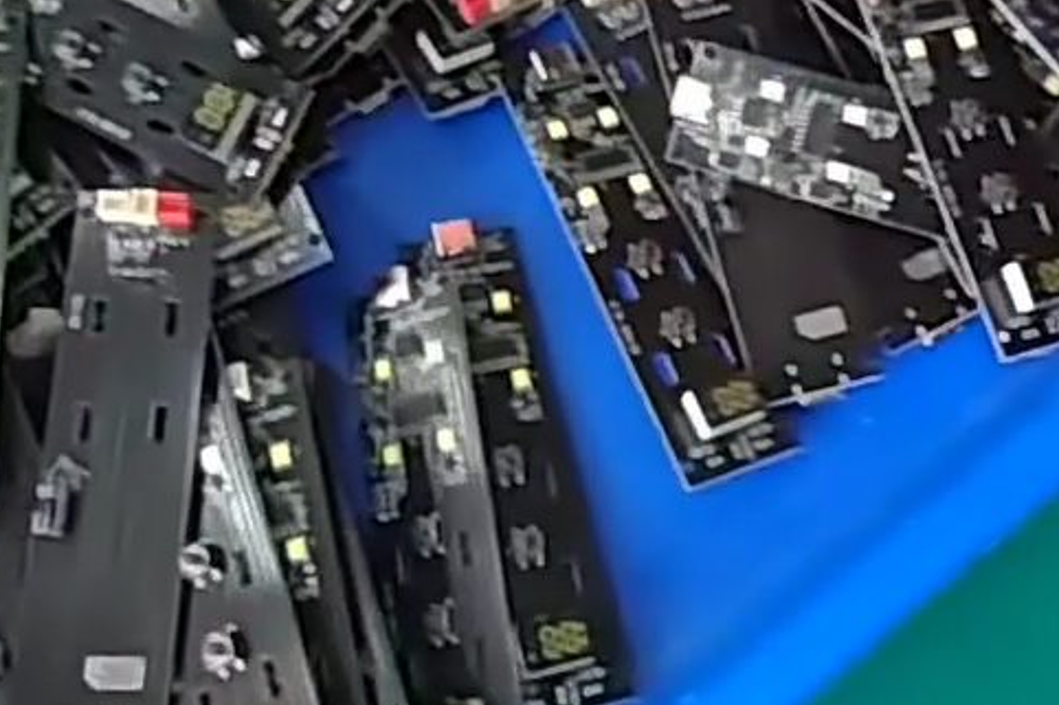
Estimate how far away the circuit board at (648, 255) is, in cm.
25.1
